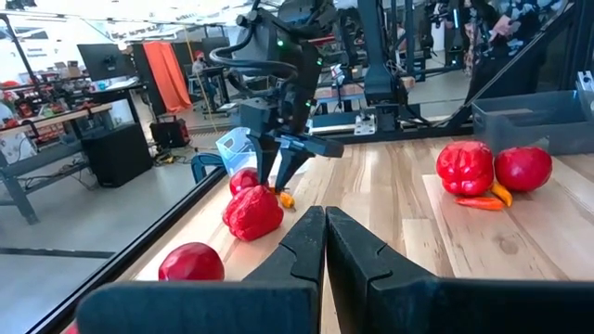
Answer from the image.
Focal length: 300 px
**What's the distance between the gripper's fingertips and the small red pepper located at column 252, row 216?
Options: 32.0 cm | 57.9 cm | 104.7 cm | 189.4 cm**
32.0 cm

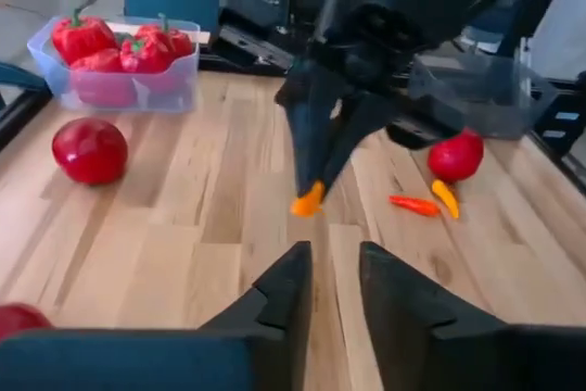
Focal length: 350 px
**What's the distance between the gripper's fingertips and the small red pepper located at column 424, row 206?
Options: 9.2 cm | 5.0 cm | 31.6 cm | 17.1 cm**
31.6 cm

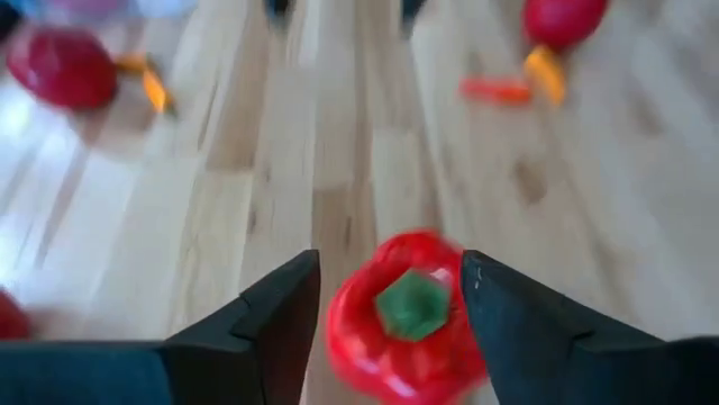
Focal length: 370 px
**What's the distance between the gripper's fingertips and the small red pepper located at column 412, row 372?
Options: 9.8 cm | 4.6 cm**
4.6 cm

